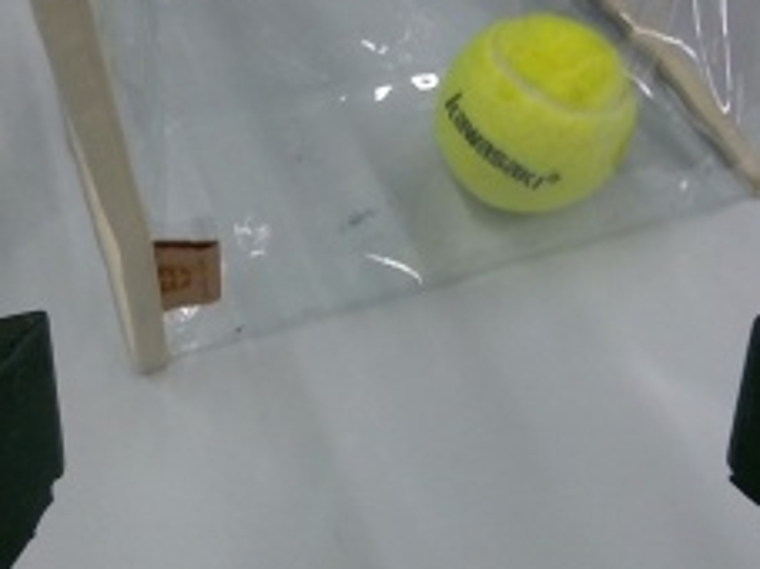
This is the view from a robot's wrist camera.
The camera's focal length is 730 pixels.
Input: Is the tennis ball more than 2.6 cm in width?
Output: yes
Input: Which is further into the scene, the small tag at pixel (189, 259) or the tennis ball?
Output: tennis ball
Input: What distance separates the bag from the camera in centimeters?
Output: 33.0
